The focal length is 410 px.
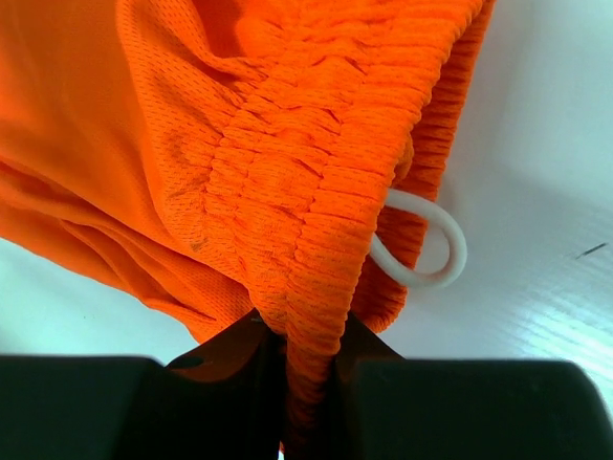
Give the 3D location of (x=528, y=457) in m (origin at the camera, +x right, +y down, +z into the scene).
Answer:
(0.017, 0.017, 0.031)

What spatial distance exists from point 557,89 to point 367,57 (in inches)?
2.50

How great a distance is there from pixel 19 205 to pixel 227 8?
160mm

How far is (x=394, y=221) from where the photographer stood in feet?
0.517

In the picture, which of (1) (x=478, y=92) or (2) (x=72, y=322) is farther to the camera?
(2) (x=72, y=322)

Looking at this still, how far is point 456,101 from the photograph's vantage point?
0.140 metres

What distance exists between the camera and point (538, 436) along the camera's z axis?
0.031 meters

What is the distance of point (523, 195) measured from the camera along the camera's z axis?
0.463 ft

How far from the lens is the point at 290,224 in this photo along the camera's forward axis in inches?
4.10

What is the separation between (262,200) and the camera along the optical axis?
0.376 ft

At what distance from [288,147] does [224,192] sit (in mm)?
26

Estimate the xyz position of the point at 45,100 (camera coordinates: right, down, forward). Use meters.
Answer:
(-0.124, -0.062, 0.205)

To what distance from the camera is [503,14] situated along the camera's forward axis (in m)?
0.127

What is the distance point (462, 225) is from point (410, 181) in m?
0.026

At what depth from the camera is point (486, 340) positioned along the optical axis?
0.166m

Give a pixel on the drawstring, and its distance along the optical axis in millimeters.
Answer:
[458, 244], 144 millimeters

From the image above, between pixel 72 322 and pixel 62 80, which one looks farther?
pixel 72 322

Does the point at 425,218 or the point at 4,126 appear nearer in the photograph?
the point at 425,218
